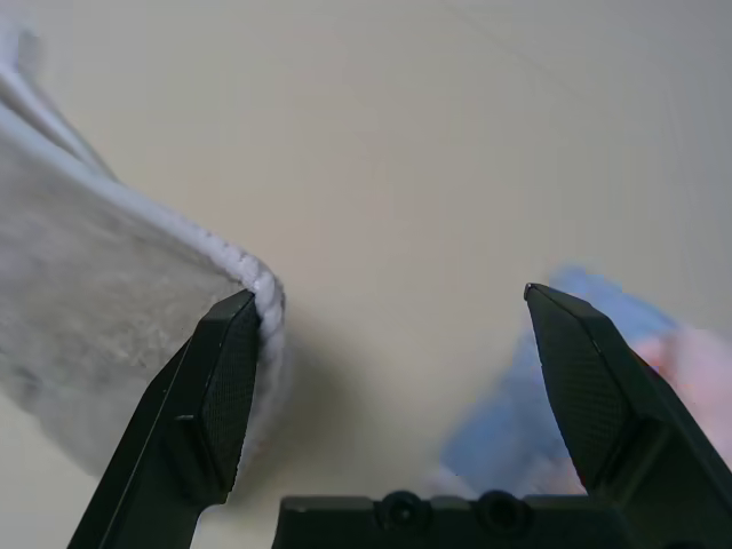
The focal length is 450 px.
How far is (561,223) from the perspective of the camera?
0.29m

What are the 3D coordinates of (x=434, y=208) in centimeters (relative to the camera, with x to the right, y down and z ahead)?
(4.6, -4.0, 27.7)

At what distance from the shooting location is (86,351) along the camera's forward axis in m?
0.22

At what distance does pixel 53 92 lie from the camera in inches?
9.93

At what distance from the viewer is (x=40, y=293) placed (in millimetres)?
224

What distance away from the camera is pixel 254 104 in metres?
0.28

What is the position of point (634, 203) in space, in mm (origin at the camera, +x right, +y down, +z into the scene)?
(187, -48, 304)

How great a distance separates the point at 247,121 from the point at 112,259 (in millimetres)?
111

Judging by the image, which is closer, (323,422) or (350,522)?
(350,522)

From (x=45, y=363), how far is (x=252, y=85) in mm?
192

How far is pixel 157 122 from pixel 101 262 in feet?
0.29

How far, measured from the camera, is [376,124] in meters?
0.29

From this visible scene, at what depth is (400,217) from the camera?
0.27 metres

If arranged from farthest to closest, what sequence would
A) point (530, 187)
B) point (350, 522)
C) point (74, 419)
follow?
point (530, 187)
point (74, 419)
point (350, 522)

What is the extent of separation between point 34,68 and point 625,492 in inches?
13.00

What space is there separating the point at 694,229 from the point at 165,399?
1.152 feet

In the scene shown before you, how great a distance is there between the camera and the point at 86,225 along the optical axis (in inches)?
9.15

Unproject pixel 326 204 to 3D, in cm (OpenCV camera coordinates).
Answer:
(-1.9, -4.1, 26.5)

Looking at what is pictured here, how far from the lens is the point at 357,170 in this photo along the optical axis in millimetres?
275

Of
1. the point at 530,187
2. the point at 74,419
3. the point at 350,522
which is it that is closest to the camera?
the point at 350,522

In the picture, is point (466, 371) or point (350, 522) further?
point (466, 371)

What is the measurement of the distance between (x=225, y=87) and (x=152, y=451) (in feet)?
0.83

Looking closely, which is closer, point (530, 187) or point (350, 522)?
point (350, 522)
